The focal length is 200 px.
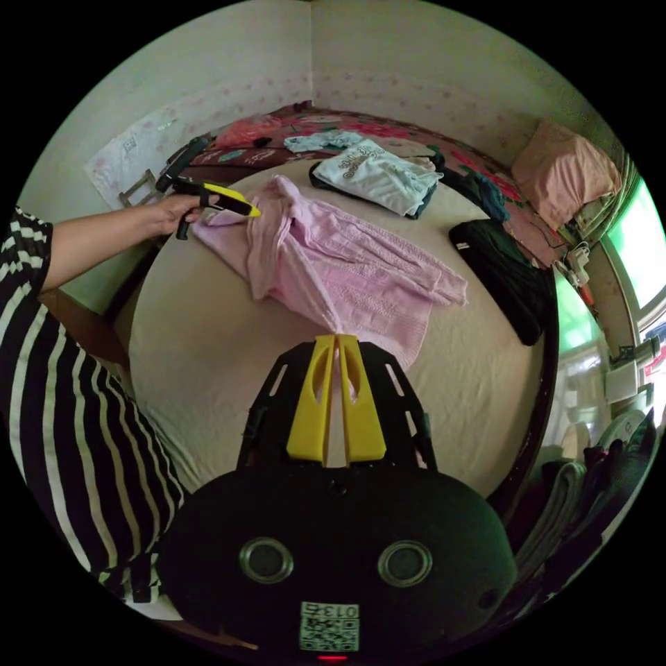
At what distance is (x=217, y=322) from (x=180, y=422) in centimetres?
16.7

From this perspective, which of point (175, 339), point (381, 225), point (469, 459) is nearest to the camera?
point (469, 459)

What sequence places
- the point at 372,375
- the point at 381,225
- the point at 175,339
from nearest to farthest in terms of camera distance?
1. the point at 372,375
2. the point at 175,339
3. the point at 381,225

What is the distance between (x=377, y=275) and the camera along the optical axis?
288 mm

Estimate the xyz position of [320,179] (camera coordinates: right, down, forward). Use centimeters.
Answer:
(-3.2, -36.1, 35.5)

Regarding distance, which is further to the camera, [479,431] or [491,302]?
[491,302]

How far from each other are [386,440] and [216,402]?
259 millimetres

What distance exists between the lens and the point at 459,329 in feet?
0.875

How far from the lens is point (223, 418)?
9.03 inches

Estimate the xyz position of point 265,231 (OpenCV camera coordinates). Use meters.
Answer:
(-0.120, -0.187, 0.296)

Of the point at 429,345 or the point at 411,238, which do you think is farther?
the point at 411,238

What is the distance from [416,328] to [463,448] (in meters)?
0.186

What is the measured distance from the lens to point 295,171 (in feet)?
1.403

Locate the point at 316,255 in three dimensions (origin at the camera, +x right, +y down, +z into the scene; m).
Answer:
(-0.031, -0.136, 0.299)

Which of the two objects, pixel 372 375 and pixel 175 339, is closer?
pixel 372 375

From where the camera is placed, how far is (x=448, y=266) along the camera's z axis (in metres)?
0.309

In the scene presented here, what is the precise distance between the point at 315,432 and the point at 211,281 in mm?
348

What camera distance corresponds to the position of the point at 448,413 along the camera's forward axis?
8.98 inches

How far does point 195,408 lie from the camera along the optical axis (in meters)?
0.233

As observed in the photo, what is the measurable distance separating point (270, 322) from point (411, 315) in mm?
203

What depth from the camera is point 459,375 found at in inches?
9.62

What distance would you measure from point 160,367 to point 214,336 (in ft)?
0.409

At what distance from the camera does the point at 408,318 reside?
0.269m
